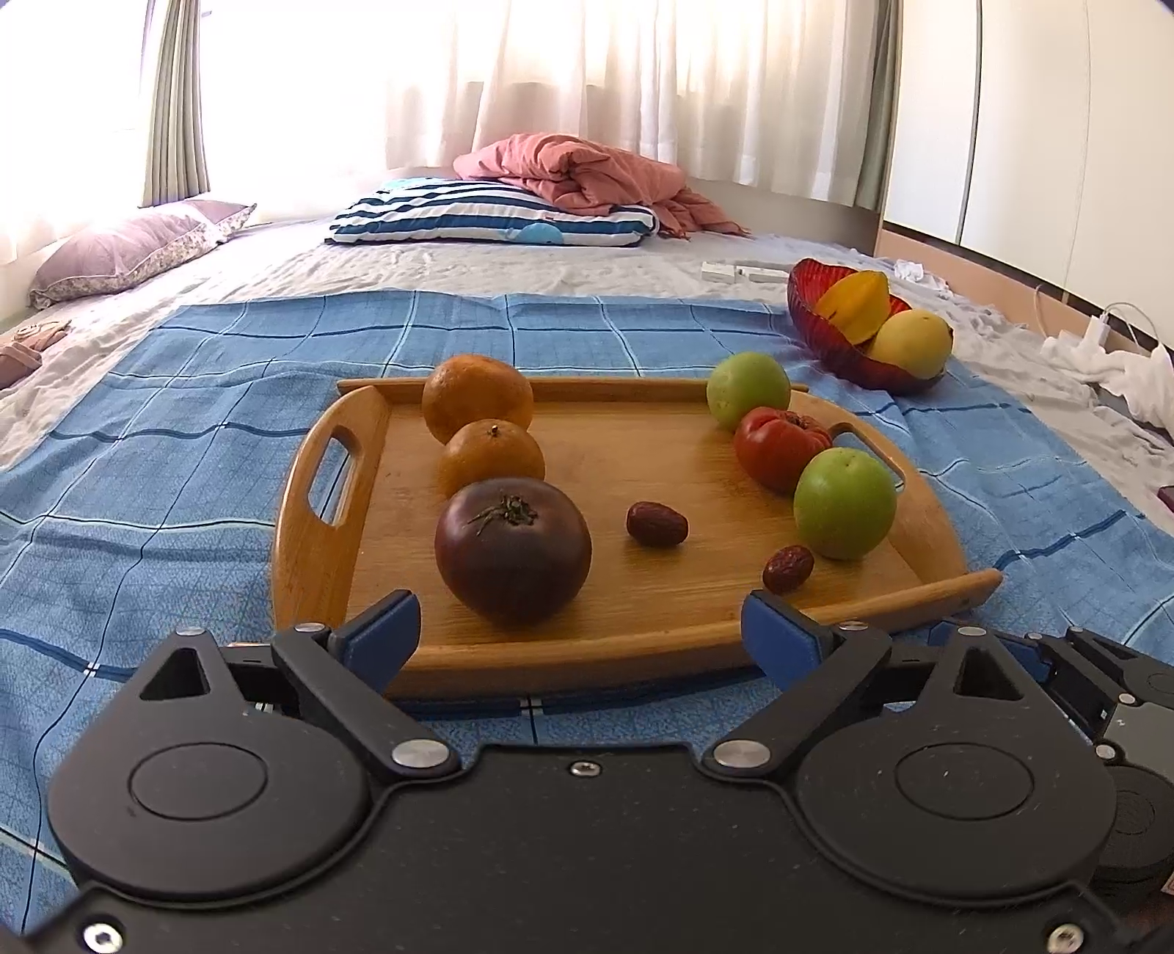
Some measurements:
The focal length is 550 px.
> Would turning the camera to the right make the red tomato located at 778,448 drift toward the edge of the frame?
No.
> Would the dark tomato located at 512,547 lead if the red tomato located at 778,448 and the dark tomato located at 512,547 got reeled in toward the camera together?
Yes.
> Which direction, left or right from the camera's perspective, does the dark tomato located at 512,547 travel if someone pushes it directly away from the red tomato located at 778,448?
Left.
